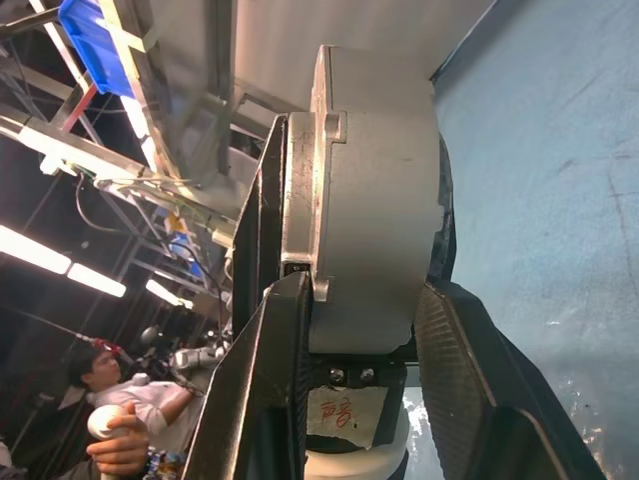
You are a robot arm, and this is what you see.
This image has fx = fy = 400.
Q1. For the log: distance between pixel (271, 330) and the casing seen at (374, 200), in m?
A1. Approximately 0.035 m

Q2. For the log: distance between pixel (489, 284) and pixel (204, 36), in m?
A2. Approximately 0.755 m

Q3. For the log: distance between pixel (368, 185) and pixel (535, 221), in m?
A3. Approximately 0.231 m

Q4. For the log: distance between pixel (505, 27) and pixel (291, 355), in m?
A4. Approximately 0.562 m

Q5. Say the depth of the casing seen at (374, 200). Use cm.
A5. Approximately 8.5 cm

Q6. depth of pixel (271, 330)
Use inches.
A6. Approximately 2.8 in

